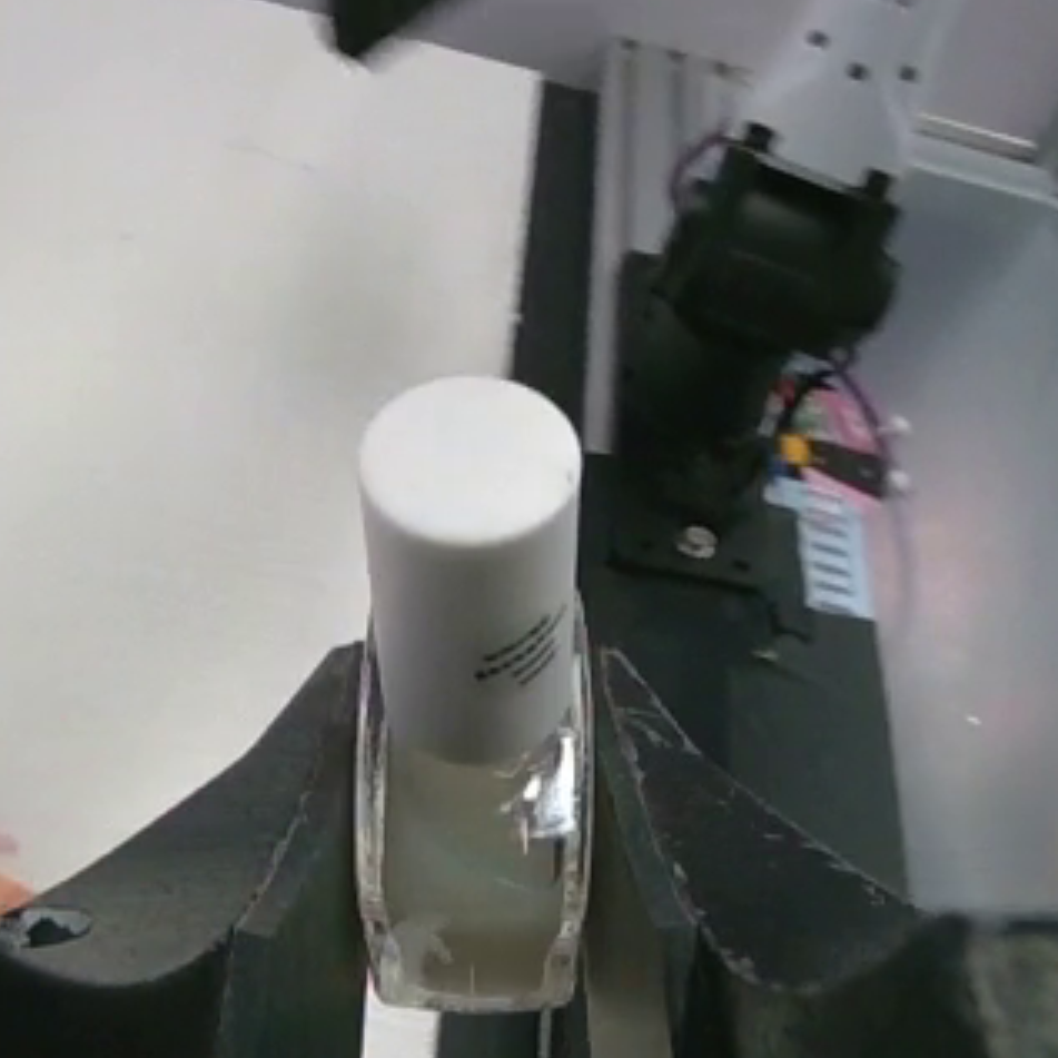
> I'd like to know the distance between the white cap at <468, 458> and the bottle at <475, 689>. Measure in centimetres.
1.8 cm.
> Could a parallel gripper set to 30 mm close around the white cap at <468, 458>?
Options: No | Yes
Yes
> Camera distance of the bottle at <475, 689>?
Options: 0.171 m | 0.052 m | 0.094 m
0.094 m
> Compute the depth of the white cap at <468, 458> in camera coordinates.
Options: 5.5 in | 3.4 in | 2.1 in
3.4 in
